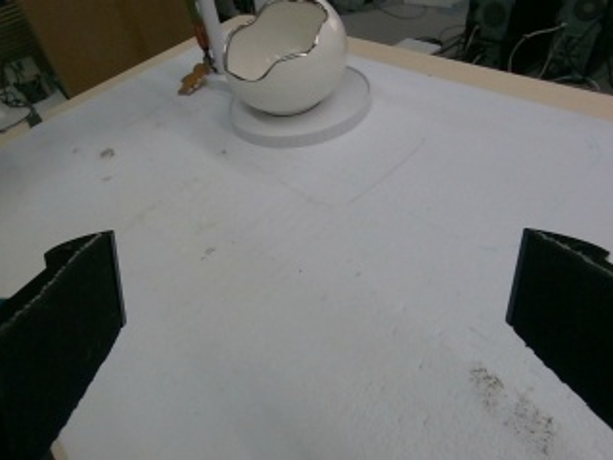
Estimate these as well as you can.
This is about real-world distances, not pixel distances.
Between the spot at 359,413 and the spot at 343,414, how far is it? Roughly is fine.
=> About 9 millimeters
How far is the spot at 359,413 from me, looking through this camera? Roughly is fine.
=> About 241 millimeters
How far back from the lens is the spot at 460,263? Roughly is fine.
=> About 304 millimeters
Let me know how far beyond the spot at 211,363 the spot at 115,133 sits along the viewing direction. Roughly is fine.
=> About 246 millimeters
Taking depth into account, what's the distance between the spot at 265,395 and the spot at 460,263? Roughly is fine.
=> About 163 millimeters
